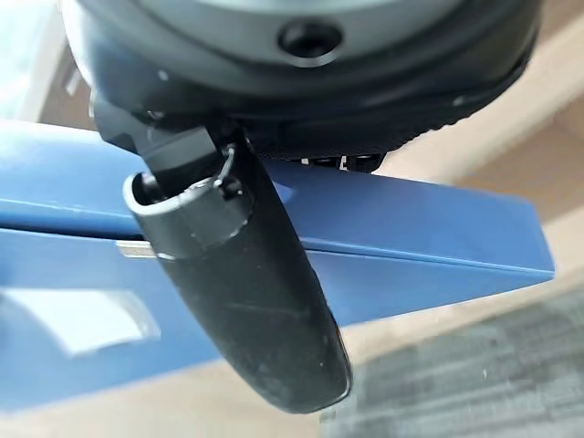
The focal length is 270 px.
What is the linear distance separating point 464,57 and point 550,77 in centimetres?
37.3

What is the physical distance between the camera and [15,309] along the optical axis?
12.2 centimetres

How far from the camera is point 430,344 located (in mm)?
695

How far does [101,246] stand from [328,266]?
7.9 centimetres

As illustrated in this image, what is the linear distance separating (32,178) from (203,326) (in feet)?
0.240

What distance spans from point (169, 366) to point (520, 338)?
0.688 m

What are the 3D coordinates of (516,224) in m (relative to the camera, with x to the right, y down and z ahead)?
(0.103, -0.002, 0.127)

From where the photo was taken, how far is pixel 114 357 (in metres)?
0.141

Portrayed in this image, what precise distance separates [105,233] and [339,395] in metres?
0.092

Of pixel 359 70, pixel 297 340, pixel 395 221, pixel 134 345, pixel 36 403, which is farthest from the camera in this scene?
pixel 36 403

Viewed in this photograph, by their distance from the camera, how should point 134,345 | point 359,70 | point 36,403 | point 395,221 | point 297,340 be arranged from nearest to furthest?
point 359,70
point 297,340
point 395,221
point 134,345
point 36,403

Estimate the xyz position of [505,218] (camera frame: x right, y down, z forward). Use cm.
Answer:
(9.7, -0.5, 12.6)

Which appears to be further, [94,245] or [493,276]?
[493,276]

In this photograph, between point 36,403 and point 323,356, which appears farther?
point 36,403

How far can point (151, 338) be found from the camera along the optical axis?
13.0 cm

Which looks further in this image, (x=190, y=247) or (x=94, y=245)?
(x=94, y=245)

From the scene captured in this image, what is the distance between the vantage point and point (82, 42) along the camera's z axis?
4.4 centimetres

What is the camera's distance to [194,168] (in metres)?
0.057

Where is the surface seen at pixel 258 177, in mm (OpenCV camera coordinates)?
(-7, -11, 61)

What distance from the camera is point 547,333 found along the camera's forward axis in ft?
1.743

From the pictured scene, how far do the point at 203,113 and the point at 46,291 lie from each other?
0.353ft

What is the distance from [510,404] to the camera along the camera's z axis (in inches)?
20.64

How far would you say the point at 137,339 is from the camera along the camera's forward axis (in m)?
0.130
